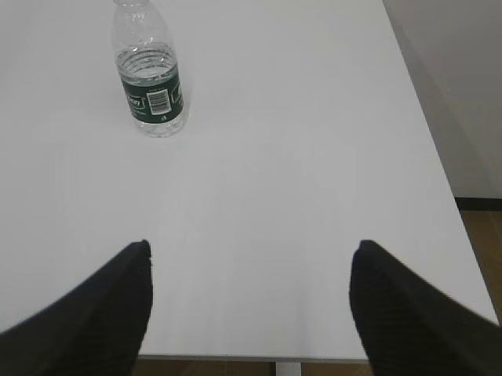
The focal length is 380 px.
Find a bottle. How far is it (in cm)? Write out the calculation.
Location: (150, 72)
Edges: (118, 72), (177, 60)
Span in the image = √((177 - 118)² + (72 - 60)²) = 60 px
True span ≈ 5.9 cm
Distance = focal length × true span / span in the image = 380 × 5.9 / 60 = 37.4 cm
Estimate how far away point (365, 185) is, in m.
0.414
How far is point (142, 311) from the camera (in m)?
0.106
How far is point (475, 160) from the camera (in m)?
1.034
